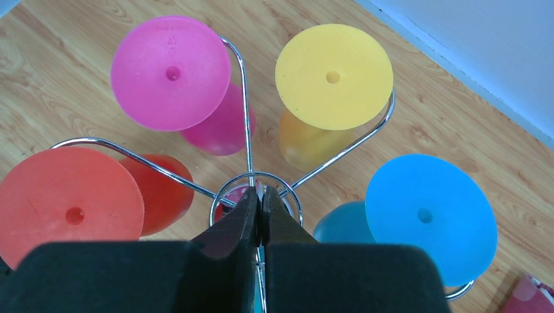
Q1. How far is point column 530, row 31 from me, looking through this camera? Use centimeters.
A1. ~45.1 cm

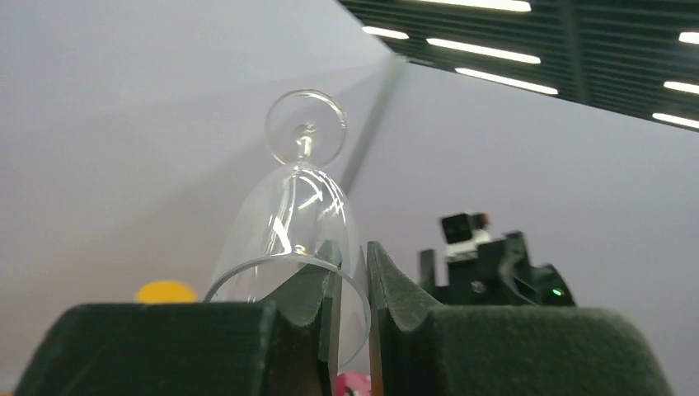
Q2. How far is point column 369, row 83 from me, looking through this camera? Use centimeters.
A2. ~99.5 cm

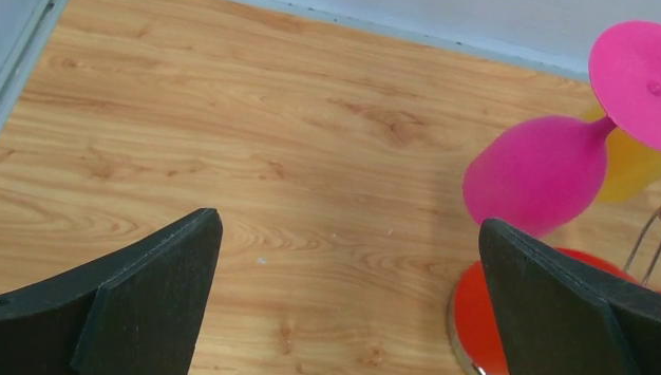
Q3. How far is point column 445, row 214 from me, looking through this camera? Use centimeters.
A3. ~53.4 cm

